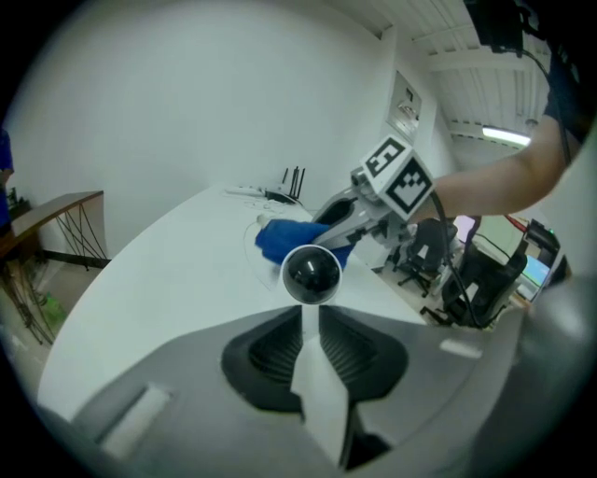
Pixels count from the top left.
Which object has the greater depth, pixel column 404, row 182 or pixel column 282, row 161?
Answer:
Pixel column 282, row 161
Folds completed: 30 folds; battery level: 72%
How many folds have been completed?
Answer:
30 folds have been completed.
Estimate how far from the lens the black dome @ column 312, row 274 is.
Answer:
13.0 centimeters
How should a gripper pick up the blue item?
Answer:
Pinch a loose fold gently and lift it slowly so it doesn't slip or snag.
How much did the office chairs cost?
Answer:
Can't tell from the photo
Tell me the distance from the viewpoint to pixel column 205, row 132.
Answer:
62.4 centimeters
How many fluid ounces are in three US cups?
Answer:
There are 24 US fluid ounces in three US cups.
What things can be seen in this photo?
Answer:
White table, blue cloth, grippers, router antennas, chairs, wooden table, person's arm
